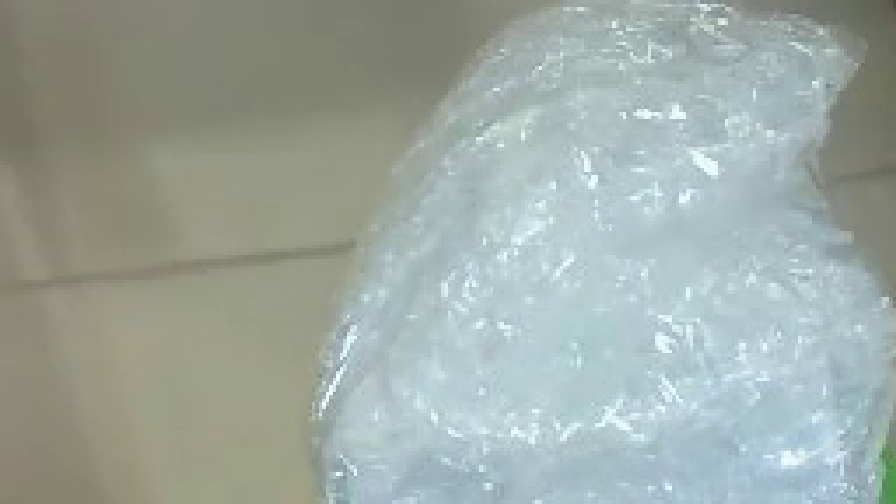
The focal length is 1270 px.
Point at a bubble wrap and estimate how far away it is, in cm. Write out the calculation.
Location: (603, 414)
Endpoints: (316, 444), (880, 444)
Apparent span = 880 - 316 = 564 px
Physical span ~ 5.1 cm
Depth = focal length * physical span / apparent span = 1270 * 5.1 / 564 = 11.5 cm
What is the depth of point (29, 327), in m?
0.282
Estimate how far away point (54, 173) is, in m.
0.273
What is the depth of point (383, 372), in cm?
11.1
